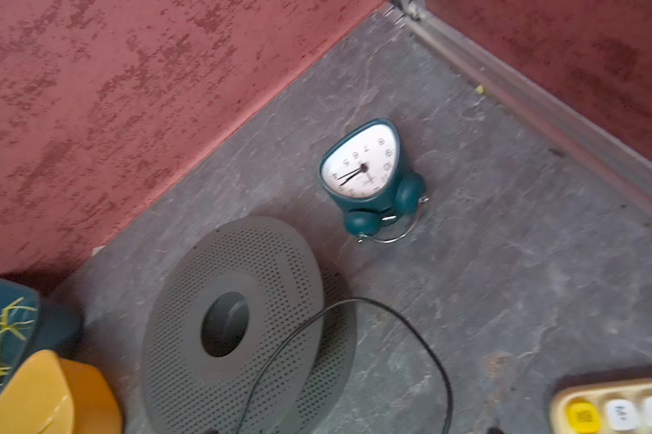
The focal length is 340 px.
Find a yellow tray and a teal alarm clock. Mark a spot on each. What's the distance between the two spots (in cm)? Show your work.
Yellow tray: pixel (54, 413), depth ≈ 44.8 cm
Teal alarm clock: pixel (367, 177), depth ≈ 31.3 cm
Offset across the image ≈ 48.0 cm
Depth offset = 44.8 − 31.3 = 13.5 cm
Distance = √(offset across the image² + depth offset²) = √(48.0² + 13.5²) = 49.9 cm
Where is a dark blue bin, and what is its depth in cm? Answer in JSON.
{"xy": [54, 328], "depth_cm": 46.1}
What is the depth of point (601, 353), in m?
0.23
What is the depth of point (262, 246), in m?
0.32
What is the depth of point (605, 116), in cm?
32.1
